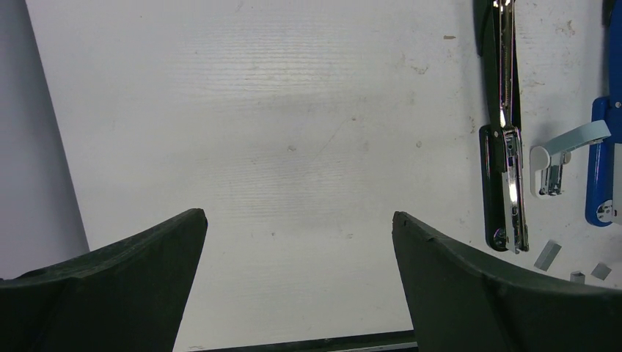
<question>In this image, how far are the gripper's fingertips from the blue stapler at pixel 603,201, in millimeters?</question>
<answer>407 millimeters.</answer>
